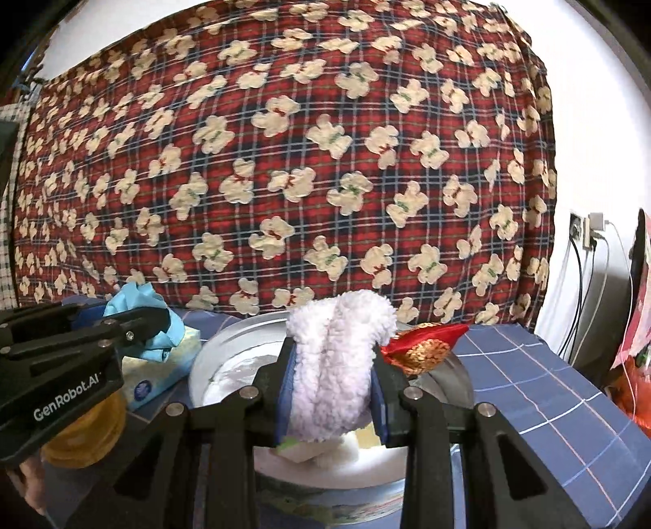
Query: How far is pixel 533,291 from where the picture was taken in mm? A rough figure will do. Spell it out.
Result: Four hundred twenty-two millimetres.
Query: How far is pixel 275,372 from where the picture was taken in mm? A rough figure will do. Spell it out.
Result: Ninety-two millimetres.
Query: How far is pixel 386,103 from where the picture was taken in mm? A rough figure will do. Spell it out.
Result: Three hundred fifty-four millimetres.
